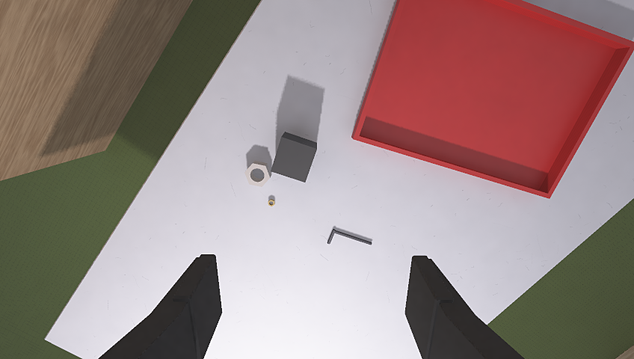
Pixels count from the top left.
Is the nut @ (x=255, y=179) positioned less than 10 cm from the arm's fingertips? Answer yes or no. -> No.
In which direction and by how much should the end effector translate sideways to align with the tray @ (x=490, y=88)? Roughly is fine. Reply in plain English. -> 24 cm to the right.
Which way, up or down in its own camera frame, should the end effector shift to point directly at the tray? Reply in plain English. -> The answer is up.
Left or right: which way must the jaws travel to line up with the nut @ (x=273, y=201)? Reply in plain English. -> That's left.
